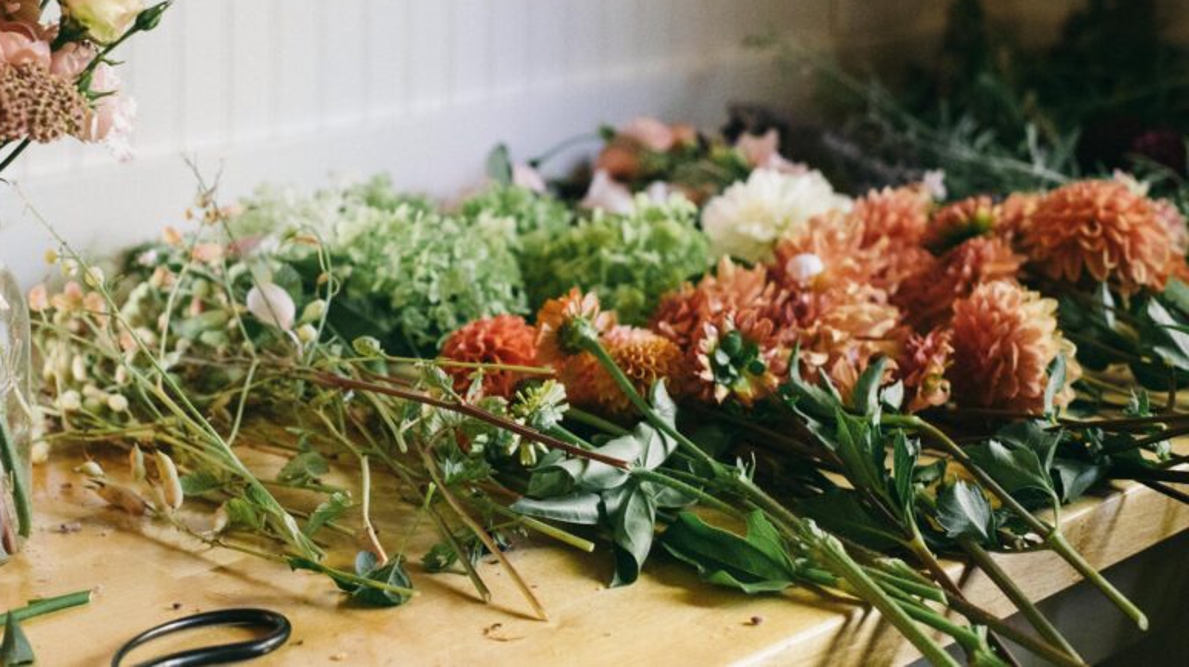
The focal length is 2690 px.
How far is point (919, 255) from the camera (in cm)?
149.3
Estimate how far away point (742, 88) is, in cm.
204.3
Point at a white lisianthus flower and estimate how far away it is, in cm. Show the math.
Location: (766, 211)
Edge pixels: (706, 232), (832, 188)
Size in the image = √((832 - 706)² + (232 - 188)²) = 133 px
Actual size ≈ 7.9 cm
Depth = focal length × actual size / size in the image = 2690 × 7.9 / 133 = 159.8 cm
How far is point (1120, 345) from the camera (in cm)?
144.7
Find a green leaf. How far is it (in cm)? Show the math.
Location: (728, 555)
Edge pixels: (665, 532), (794, 580)
Size in the image = √((794 - 665)² + (580 - 532)²) = 138 px
Actual size ≈ 6.2 cm
Depth = focal length × actual size / size in the image = 2690 × 6.2 / 138 = 120.9 cm
